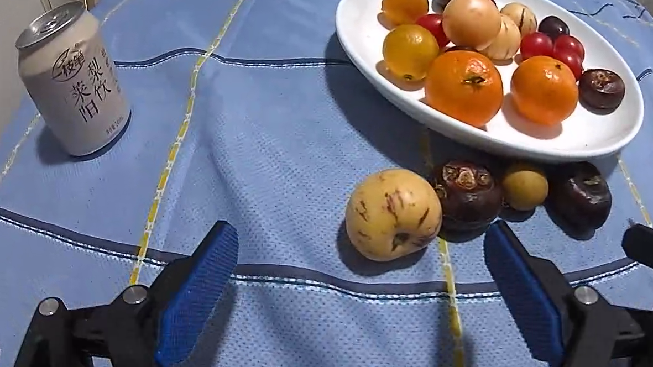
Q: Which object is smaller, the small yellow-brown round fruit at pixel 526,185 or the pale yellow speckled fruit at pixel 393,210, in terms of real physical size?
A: small yellow-brown round fruit
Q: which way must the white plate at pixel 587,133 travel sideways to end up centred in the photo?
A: left
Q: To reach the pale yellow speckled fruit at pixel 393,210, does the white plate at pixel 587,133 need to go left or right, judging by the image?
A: left
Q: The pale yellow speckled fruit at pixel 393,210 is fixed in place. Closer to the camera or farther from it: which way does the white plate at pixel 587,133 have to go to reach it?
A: closer
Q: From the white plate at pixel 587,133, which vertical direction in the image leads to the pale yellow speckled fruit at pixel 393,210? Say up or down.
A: down
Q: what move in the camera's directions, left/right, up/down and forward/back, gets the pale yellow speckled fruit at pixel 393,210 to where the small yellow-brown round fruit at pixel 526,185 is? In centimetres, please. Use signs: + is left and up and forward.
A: [-7.2, +0.4, +2.8]
